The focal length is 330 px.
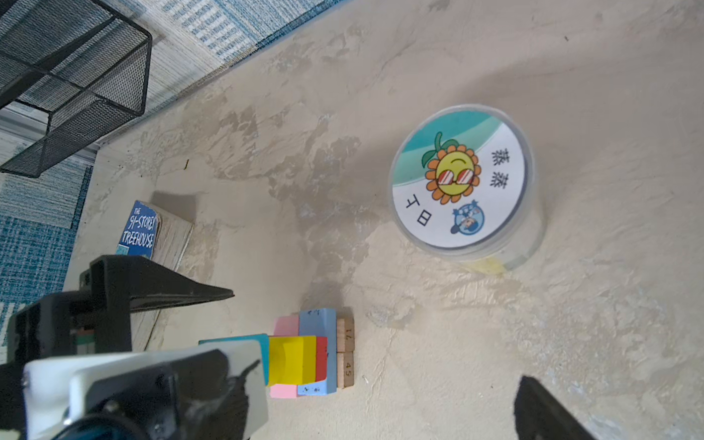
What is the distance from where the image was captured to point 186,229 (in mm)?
462

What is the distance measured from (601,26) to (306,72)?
30.6cm

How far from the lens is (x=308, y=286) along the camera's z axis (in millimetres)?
334

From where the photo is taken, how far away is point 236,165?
0.451 m

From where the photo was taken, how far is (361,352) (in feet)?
0.936

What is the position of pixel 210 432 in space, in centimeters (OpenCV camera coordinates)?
(-3.1, 4.5, 8.0)

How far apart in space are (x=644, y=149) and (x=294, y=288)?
305 mm

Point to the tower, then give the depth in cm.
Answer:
(307,359), 24.9 cm

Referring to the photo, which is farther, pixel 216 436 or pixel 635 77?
pixel 635 77

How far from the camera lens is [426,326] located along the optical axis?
0.259 meters

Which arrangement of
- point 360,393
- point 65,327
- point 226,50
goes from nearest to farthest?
point 65,327
point 360,393
point 226,50

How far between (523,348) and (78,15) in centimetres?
62.7

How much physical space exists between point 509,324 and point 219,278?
32.3 centimetres

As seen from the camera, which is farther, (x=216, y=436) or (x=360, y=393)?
(x=360, y=393)

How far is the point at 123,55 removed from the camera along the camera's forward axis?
0.526 meters

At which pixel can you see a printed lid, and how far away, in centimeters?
[461, 183], 17.8 centimeters

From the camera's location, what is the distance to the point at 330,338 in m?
0.277

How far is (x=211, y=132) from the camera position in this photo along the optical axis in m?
0.507

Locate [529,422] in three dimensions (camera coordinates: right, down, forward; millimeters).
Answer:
(46, 49, 84)
